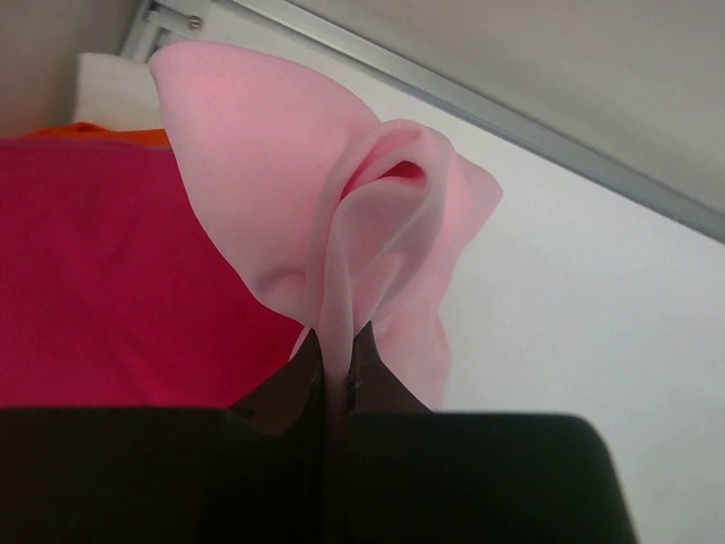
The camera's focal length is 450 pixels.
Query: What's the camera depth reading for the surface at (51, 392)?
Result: about 7.9 inches
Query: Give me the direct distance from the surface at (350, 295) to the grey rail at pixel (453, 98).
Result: about 13.3 inches
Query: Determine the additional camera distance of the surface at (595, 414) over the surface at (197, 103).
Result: about 11.3 inches
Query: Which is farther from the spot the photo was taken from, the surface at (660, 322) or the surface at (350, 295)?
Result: the surface at (660, 322)
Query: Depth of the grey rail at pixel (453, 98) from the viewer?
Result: about 16.1 inches
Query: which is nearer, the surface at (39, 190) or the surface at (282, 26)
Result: the surface at (39, 190)
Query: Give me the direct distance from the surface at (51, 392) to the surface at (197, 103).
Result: about 5.8 inches
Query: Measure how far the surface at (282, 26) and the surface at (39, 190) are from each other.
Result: about 10.3 inches
